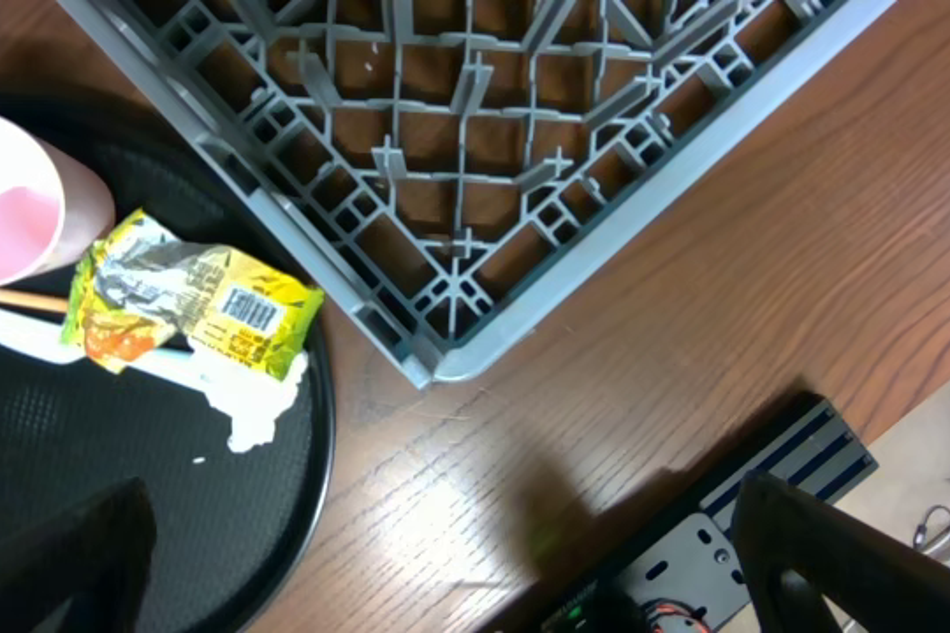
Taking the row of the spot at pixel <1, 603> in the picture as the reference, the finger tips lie above it.
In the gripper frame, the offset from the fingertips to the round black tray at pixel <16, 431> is 10.1 inches left, 5.3 inches down and 8.0 inches forward.
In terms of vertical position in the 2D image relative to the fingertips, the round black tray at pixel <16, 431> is further up.
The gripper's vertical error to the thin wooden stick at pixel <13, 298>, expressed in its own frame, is 2.2 inches down.
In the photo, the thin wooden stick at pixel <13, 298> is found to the left of the gripper.
